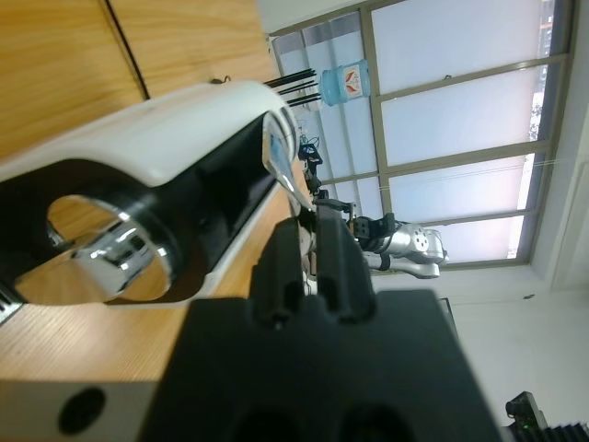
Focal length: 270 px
Operator: Which one is farther, camera-wise: the coffee machine seen at (166, 128) or the chrome spout seen at (110, 250)? Format: JSON
Robot: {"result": "coffee machine"}
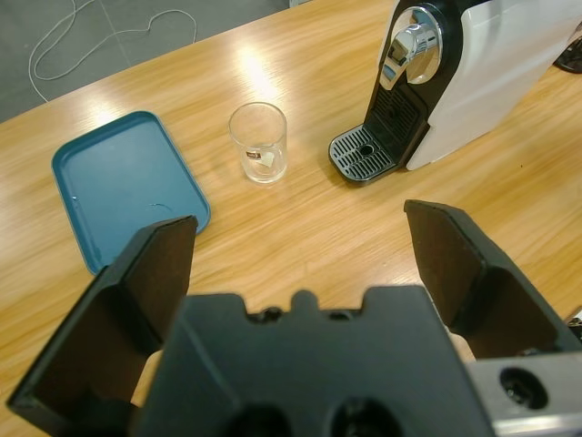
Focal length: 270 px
Operator: Which one is farther, camera-wise: the spot at pixel (112, 102) or the machine seen at (473, 74)? Format: JSON
Robot: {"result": "spot at pixel (112, 102)"}
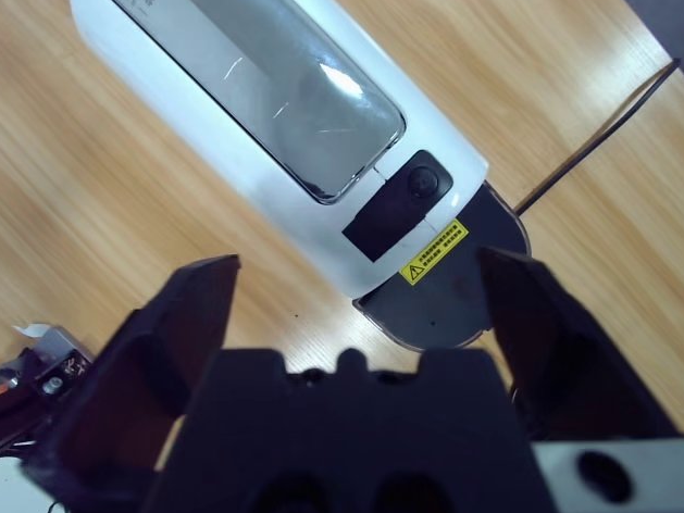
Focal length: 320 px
Operator: Which one is farther, camera-wise: the spot at pixel (667, 351) or the spot at pixel (347, 180)? Format: JSON
Robot: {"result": "spot at pixel (667, 351)"}
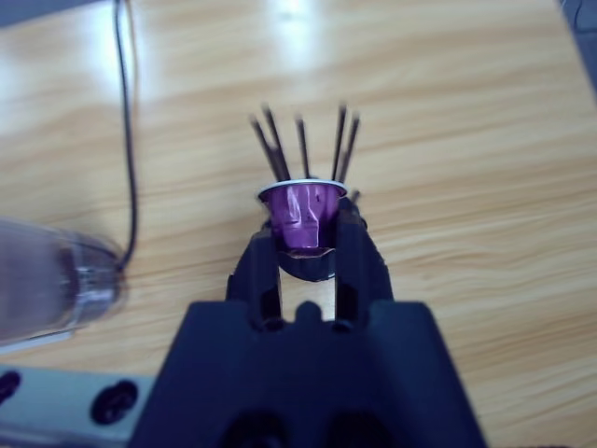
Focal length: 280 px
Operator: Which one is farther, camera-wise: the spot at pixel (256, 138) or the small purple capsule seen at (303, 213)? Format: JSON
Robot: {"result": "spot at pixel (256, 138)"}
